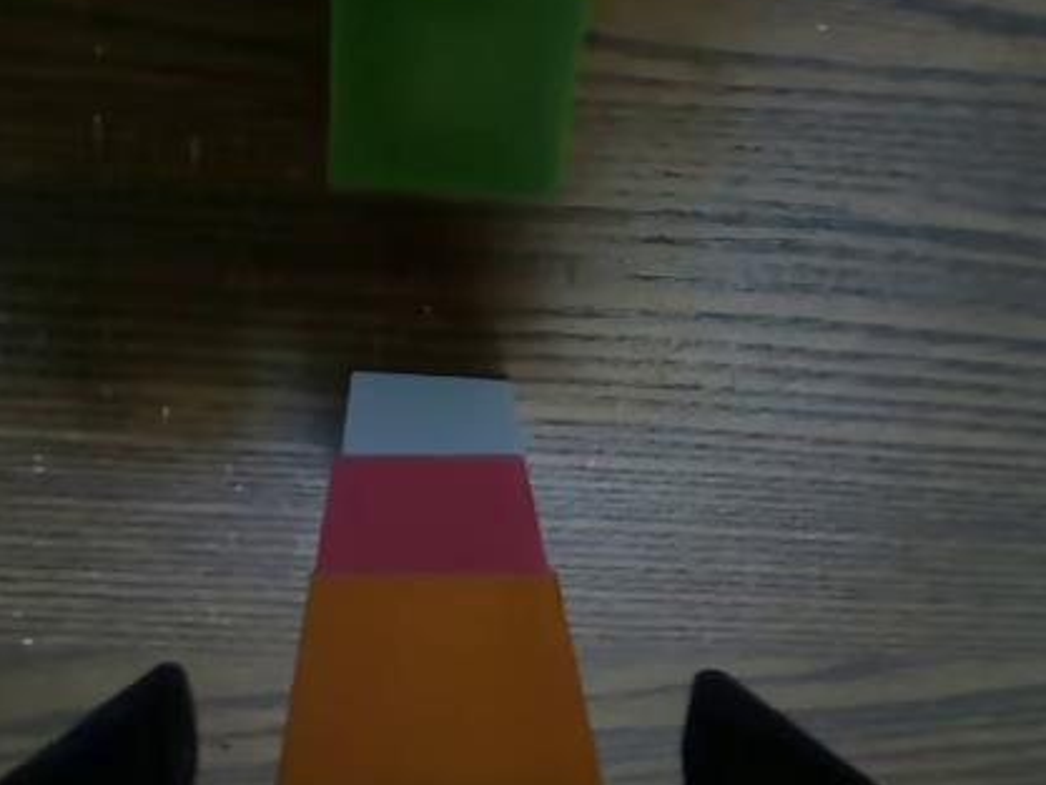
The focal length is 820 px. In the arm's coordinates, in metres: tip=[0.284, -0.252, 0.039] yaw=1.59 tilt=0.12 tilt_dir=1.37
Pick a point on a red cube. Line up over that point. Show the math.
Red cube: pixel (432, 515)
Spot straight below the gripper: (422, 485)
Gap right in the picture ≈ 0.000 m
Gap up in the picture ≈ 0.022 m, after correcting for the viewing angle (in raw pixels, the point is below the landing spot)
Picture right, in the arm's axes = (cos(yaw), sin(yaw)) = (cos(1.59), sin(1.59)) = (-0.019, 1.000)
Picture up, in the arm's axes = (-sin(yaw), cos(yaw)) = (-1.000, -0.019)
Move = gap right · picture right + gap up · picture up = 0.000 · (-0.019, 1.000) + 0.022 · (-1.000, -0.019) = (-0.022, 0.000) m
New position = tip + move = (0.284, -0.252) + (-0.022, 0.000) = (0.262, -0.252) m
Distance to move = √((-0.022)² + 0.000²) = 0.022 m
Lined up before moving (within 0.02 m)? 0.022 ≥ 0.02, so no
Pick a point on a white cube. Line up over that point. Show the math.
White cube: pixel (432, 415)
Spot straight below the gripper: (422, 485)
Gap right in the picture ≈ 0.002 m
Gap up in the picture ≈ 0.020 m
Picture right, in the arm's axes = (cos(yaw), sin(yaw)) = (cos(1.59), sin(1.59)) = (-0.019, 1.000)
Picture up, in the arm's axes = (-sin(yaw), cos(yaw)) = (-1.000, -0.019)
Move = gap right · picture right + gap up · picture up = 0.002 · (-0.019, 1.000) + 0.020 · (-1.000, -0.019) = (-0.020, 0.002) m
New position = tip + move = (0.284, -0.252) + (-0.020, 0.002) = (0.264, -0.250) m
Distance to move = √((-0.020)² + 0.002²) = 0.02010 m
Lined up before moving (within 0.02 m)? 0.02010 ≥ 0.02, so no
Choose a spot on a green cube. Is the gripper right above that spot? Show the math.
Green cube: pixel (455, 76)
Spot straight below the gripper: (422, 485)
Gap right in the picture ≈ 0.004 m
Gap up in the picture ≈ 0.068 m
Picture right, in the arm's axes = (cos(yaw), sin(yaw)) = (cos(1.59), sin(1.59)) = (-0.019, 1.000)
Picture up, in the arm's axes = (-sin(yaw), cos(yaw)) = (-1.000, -0.019)
Move = gap right · picture right + gap up · picture up = 0.004 · (-0.019, 1.000) + 0.068 · (-1.000, -0.019) = (-0.068, 0.003) m
New position = tip + move = (0.284, -0.252) + (-0.068, 0.003) = (0.216, -0.249) m
Distance to move = √((-0.068)² + 0.003²) = 0.068 m
Lined up (within 0.02 m)? 0.068 ≥ 0.02, so no
